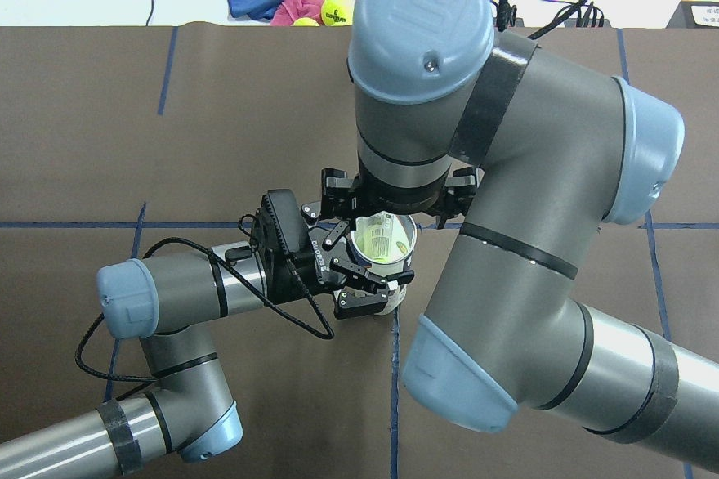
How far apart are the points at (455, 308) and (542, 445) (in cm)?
52.5
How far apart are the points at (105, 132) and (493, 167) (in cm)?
85.6
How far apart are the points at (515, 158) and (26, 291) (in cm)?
83.0
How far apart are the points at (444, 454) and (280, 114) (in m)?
0.620
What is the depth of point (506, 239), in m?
0.316
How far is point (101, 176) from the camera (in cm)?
92.8
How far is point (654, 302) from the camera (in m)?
0.855
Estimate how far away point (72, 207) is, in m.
0.902
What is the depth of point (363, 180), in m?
0.468
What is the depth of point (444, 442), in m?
0.783
